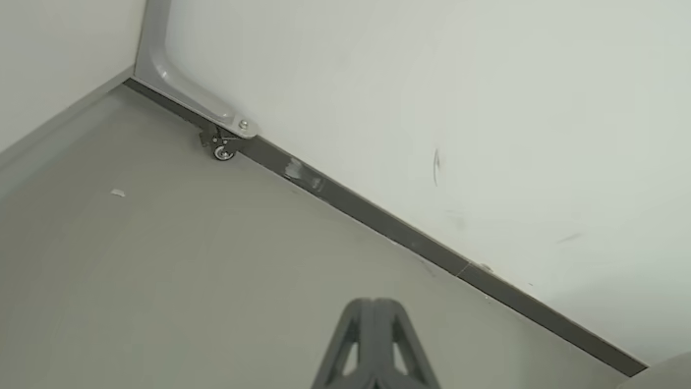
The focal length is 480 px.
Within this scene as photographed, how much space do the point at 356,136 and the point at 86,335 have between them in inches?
18.79

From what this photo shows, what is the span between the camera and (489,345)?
0.793m

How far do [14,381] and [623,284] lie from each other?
891 mm

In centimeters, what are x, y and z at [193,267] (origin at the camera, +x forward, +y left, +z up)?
(66.4, 20.6, -10.1)

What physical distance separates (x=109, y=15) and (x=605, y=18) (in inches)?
24.73

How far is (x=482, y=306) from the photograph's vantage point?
0.856 metres

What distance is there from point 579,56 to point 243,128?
515mm

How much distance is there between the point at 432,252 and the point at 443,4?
0.424m

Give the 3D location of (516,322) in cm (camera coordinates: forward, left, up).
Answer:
(86.6, -32.2, -24.2)

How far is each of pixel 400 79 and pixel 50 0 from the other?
0.438 metres

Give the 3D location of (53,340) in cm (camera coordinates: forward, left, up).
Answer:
(52.5, 31.6, -15.9)

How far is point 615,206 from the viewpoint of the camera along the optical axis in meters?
0.736

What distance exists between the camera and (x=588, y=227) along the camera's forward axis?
76.9cm

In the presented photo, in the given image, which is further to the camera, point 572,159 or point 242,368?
point 572,159

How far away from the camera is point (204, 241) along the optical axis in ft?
2.308

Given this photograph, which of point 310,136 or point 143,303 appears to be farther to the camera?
point 310,136

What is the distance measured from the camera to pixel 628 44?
2.025 feet

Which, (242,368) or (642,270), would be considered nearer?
(242,368)

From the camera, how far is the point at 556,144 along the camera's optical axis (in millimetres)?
714

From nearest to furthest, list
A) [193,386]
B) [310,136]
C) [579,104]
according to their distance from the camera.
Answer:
[193,386]
[579,104]
[310,136]

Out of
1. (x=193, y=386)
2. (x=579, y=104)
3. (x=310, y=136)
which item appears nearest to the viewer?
(x=193, y=386)

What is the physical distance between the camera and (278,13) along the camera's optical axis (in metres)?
0.733

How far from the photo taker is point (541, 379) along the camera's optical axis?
78.9cm
